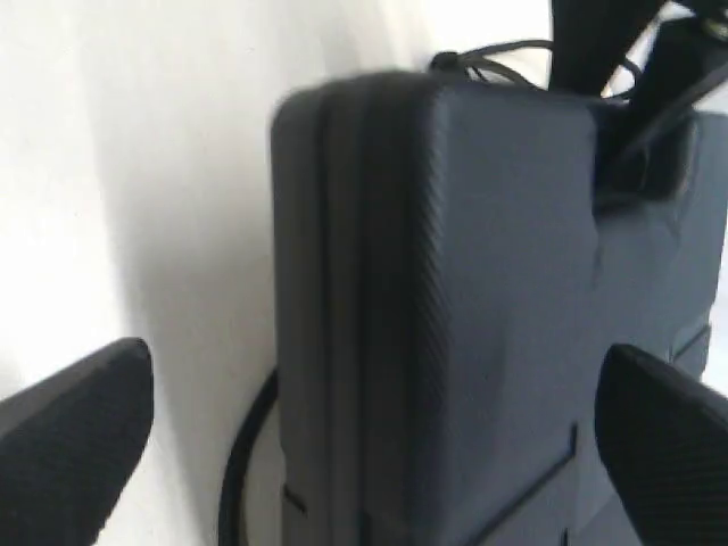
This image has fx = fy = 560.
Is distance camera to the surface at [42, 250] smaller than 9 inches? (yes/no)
Yes
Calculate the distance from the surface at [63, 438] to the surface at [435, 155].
From the surface at [63, 438] to the surface at [435, 155] it is 2.9 inches.
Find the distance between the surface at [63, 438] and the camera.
In camera coordinates, the surface at [63, 438] has a depth of 3.5 inches.
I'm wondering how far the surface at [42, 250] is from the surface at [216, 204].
The direct distance between the surface at [216, 204] and the surface at [42, 250] works out to 2.5 inches.
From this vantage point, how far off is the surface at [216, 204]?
From where the picture was taken, the surface at [216, 204] is about 8.6 inches away.
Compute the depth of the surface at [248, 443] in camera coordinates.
The depth at the surface at [248, 443] is 8.1 inches.
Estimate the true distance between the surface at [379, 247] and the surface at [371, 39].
A straight line from the surface at [379, 247] to the surface at [371, 39] would be 9.6 inches long.
